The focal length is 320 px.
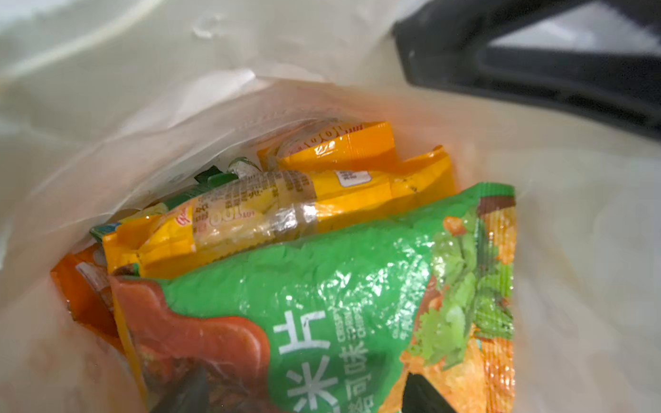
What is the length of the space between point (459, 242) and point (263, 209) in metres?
0.07

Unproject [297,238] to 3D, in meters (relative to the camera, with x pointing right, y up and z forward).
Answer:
(-0.012, -0.011, 0.114)

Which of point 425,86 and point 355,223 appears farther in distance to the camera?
point 355,223

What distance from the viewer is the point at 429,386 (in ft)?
0.28

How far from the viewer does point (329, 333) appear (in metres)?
0.10

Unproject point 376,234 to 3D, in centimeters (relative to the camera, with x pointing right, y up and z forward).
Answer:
(1.5, -0.9, 11.2)

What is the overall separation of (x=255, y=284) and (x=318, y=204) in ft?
0.11

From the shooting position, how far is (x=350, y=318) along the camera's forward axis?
0.10 meters

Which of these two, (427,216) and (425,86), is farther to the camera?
(427,216)

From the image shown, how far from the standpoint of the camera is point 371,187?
12.4cm

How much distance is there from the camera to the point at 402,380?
0.11 meters

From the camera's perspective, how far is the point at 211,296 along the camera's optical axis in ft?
0.33

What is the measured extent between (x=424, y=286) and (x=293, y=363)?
49 mm

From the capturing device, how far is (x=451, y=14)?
6.8 centimetres

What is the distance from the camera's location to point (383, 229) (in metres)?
0.11

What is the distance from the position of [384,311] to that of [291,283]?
0.03 m

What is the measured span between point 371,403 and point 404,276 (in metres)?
0.04

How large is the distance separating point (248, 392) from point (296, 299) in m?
0.03

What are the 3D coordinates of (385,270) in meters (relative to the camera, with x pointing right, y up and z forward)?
(0.018, -0.020, 0.109)

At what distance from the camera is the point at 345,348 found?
4.14 inches
